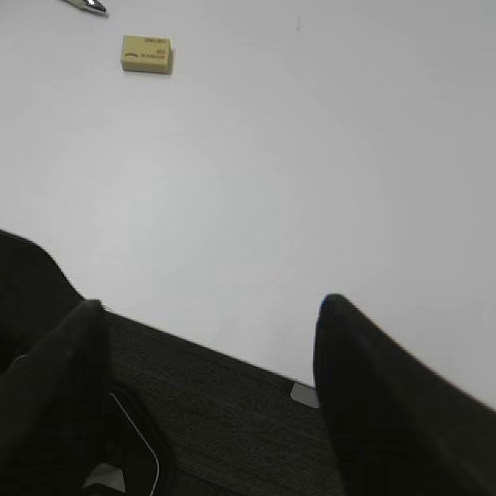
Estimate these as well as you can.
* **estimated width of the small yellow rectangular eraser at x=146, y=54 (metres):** 0.02
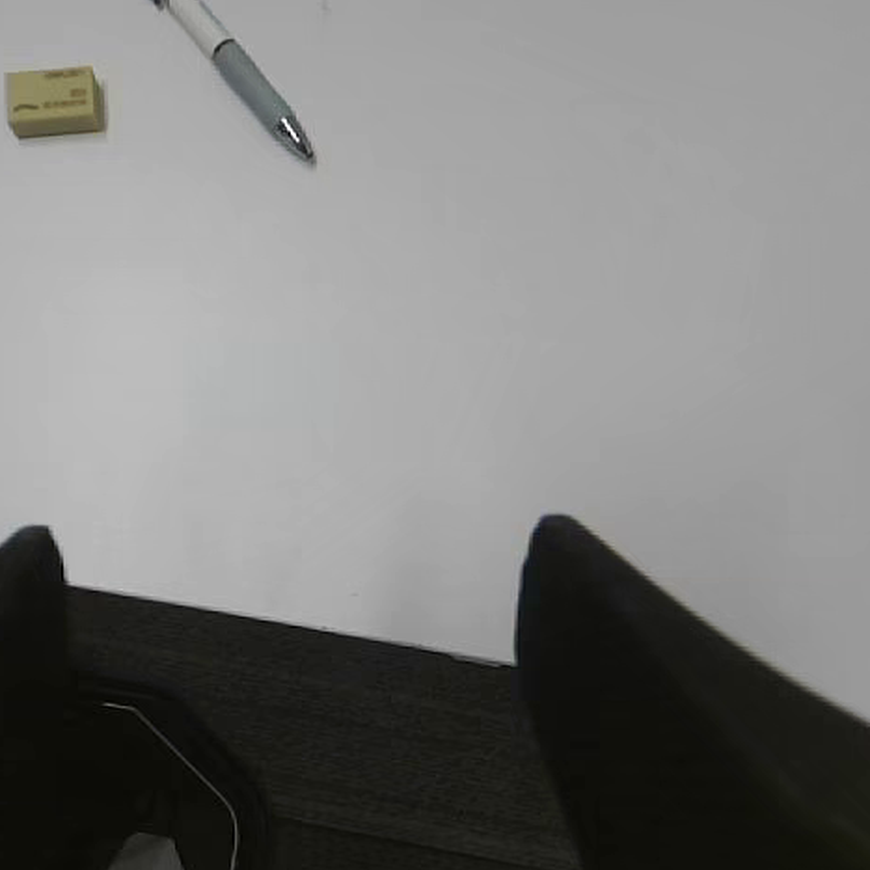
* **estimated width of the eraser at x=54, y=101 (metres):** 0.02
